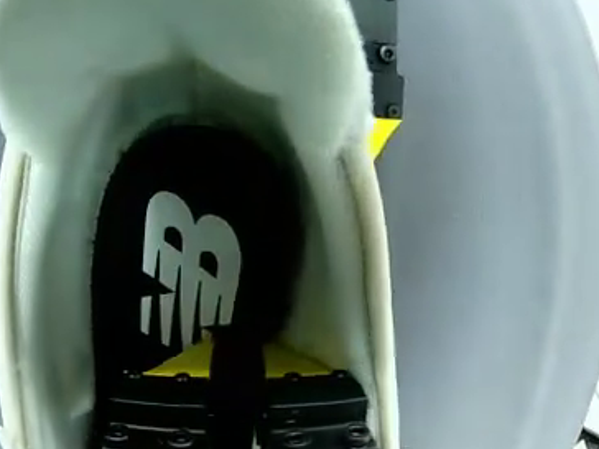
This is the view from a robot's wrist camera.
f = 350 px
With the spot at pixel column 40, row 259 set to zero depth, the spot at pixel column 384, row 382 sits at 2 centimetres.
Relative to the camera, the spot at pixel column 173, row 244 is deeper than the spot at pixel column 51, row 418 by 5 centimetres.
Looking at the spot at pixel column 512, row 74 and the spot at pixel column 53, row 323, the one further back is the spot at pixel column 512, row 74.
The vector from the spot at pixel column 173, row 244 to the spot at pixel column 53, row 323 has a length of 5 centimetres.
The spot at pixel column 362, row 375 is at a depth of 8 centimetres.
